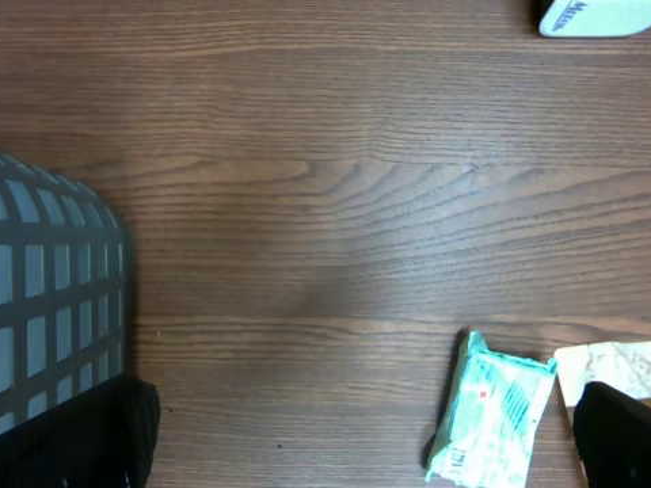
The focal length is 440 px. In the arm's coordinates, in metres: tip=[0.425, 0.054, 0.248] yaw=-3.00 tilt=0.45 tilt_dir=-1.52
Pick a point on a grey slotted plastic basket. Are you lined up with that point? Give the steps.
Grey slotted plastic basket: at (29, 263)
Spot straight below the gripper: (346, 286)
Offset right in the image: about -0.144 m
Offset up in the image: about 0.024 m
Image right, in the arm's axes = (cos(yaw), sin(yaw)) = (cos(-3.00), sin(-3.00)) = (-0.990, -0.141)
Image up, in the arm's axes = (-sin(yaw), cos(yaw)) = (0.141, -0.990)
Move = offset right * image right + offset up * image up = -0.144 * (-0.990, -0.141) + 0.024 * (0.141, -0.990) = (0.146, -0.003) m
Target = tip + move = (0.425, 0.054) + (0.146, -0.003) = (0.571, 0.051) m
Distance to move = sqrt(0.146^2 + (-0.003)^2) = 0.146 m
Lined up (within 0.02 m)? 0.146 >= 0.02, so no
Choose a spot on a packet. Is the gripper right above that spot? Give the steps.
Packet: at (502, 384)
Spot straight below the gripper: (346, 286)
Offset right in the image: about 0.115 m
Offset up in the image: about -0.070 m
Image right, in the arm's axes = (cos(yaw), sin(yaw)) = (cos(-3.00), sin(-3.00)) = (-0.990, -0.141)
Image up, in the arm's axes = (-sin(yaw), cos(yaw)) = (0.141, -0.990)
Move = offset right * image right + offset up * image up = 0.115 * (-0.990, -0.141) + (-0.070) * (0.141, -0.990) = (-0.124, 0.053) m
Target = tip + move = (0.425, 0.054) + (-0.124, 0.053) = (0.301, 0.107) m
Distance to move = sqrt((-0.124)^2 + 0.053^2) = 0.135 m
Lined up (within 0.02 m)? 0.135 >= 0.02, so no
